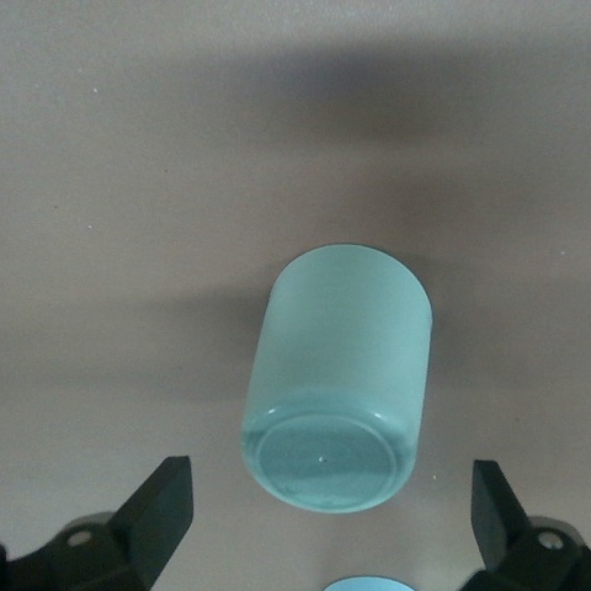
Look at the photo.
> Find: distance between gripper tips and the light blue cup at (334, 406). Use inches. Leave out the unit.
1.6
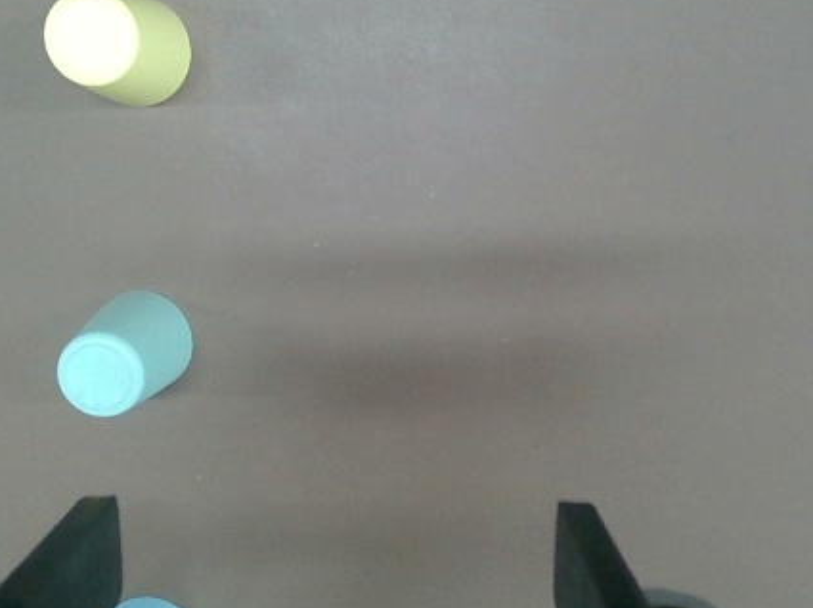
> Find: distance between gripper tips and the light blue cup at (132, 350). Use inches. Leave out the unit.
13.4
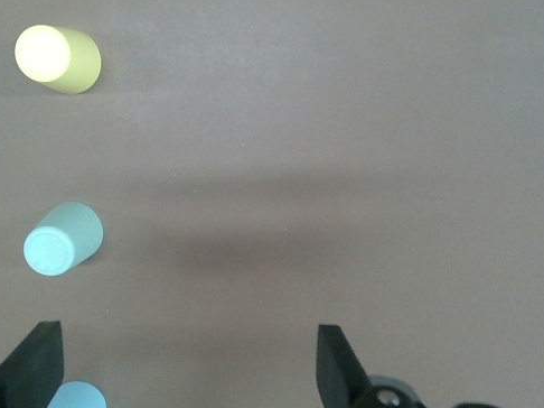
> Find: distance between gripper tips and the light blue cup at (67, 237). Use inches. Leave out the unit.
13.4
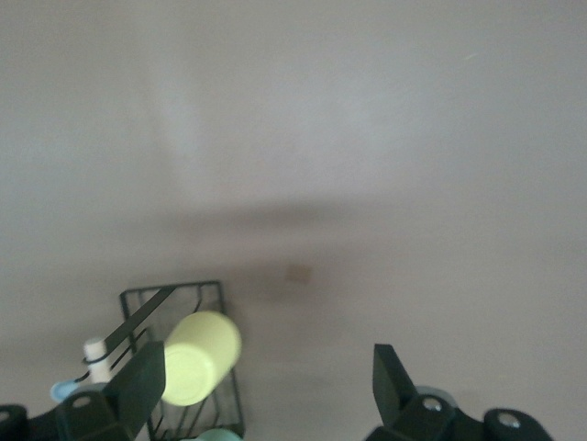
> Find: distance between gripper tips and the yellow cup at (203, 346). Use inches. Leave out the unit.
7.1
